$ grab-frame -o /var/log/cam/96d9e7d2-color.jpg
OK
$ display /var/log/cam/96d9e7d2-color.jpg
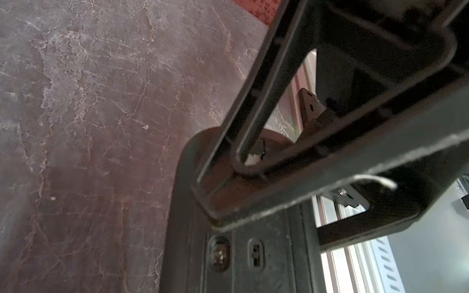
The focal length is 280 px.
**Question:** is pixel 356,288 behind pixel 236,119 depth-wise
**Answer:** Yes

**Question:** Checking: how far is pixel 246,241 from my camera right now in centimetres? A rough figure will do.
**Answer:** Around 9 cm.

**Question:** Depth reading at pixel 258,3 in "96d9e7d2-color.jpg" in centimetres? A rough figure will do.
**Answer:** Looks like 60 cm.

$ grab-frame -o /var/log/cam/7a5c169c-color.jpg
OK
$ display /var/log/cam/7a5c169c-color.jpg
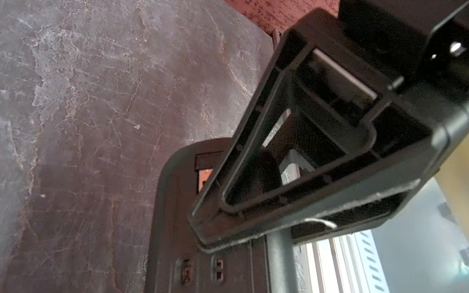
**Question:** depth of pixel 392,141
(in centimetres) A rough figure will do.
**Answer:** Maybe 8 cm.

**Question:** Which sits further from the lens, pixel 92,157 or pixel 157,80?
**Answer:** Pixel 157,80 is farther.

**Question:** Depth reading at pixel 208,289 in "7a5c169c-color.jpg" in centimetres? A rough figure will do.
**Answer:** Approximately 9 cm.

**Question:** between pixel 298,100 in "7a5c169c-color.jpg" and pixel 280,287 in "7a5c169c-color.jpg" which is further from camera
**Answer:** Pixel 298,100 in "7a5c169c-color.jpg", I'd say.

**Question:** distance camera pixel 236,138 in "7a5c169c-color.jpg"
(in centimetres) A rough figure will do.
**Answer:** It's about 11 cm away.

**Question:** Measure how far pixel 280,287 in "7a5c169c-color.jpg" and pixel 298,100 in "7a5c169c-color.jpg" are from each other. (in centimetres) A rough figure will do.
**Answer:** About 6 cm apart.

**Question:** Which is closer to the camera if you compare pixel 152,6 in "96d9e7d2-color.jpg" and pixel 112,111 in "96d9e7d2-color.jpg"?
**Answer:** pixel 112,111 in "96d9e7d2-color.jpg"

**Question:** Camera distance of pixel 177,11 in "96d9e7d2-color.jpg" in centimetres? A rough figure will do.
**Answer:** 41 cm.

